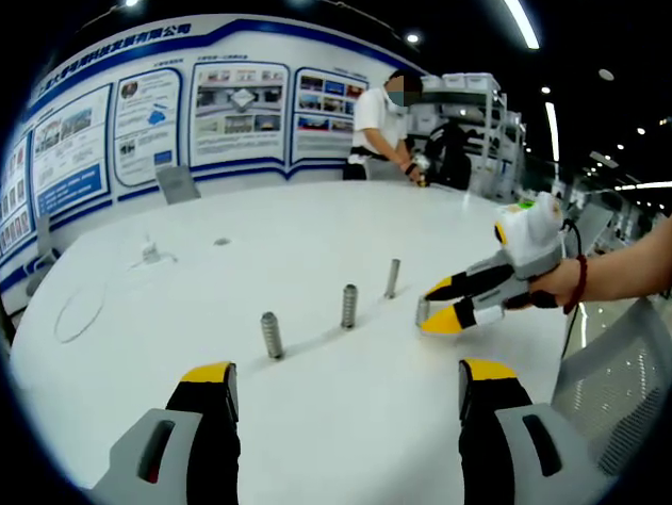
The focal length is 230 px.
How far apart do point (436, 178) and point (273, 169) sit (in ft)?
5.61

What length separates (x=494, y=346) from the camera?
8.52 inches

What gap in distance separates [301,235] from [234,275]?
0.20 m

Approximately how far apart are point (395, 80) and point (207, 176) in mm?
1746

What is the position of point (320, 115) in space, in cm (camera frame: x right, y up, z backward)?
(-18.5, 148.5, -213.2)

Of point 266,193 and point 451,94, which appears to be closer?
point 266,193

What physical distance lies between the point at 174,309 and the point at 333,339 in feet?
0.76

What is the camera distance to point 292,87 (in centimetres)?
181.4

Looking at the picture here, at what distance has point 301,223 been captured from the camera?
0.58m

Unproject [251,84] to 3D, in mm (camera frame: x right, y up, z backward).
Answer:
(-804, 1575, -1584)

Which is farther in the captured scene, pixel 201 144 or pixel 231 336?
pixel 201 144

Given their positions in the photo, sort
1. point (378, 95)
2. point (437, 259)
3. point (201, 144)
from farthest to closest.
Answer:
point (201, 144) > point (378, 95) > point (437, 259)

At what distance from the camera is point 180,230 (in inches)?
20.41

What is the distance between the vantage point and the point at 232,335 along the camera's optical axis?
233 millimetres

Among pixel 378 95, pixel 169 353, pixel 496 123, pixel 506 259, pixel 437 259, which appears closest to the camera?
pixel 169 353

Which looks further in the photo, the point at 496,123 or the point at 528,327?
the point at 496,123

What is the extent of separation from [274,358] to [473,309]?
8.40 inches

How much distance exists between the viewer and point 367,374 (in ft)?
0.65

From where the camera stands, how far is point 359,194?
95.9 centimetres

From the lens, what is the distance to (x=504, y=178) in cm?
250.2

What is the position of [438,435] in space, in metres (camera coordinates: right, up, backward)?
(0.086, -0.156, -0.131)

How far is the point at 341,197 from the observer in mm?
876

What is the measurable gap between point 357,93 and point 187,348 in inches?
114.02
